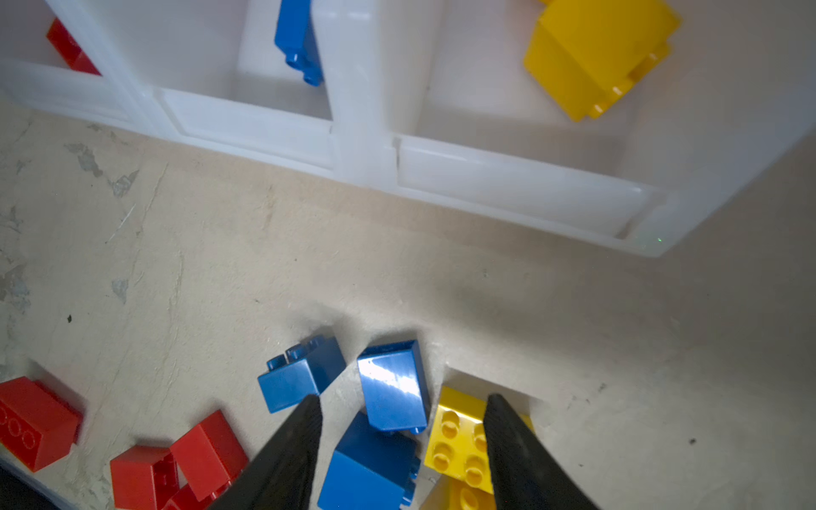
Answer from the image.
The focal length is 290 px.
### Pick the yellow lego at pixel (457, 445) as your reference: is the blue brick at pixel (304, 370) to the left or to the right in the frame?
left

### Straight-line distance from the fingertips of the gripper to the blue lego at pixel (392, 372): greater than 9 cm? Yes or no?
No

### Suppose the gripper extends 4.5 cm forward. Do the fingertips end up beyond the point level with the yellow lego at pixel (457, 445)? Yes or no?
Yes

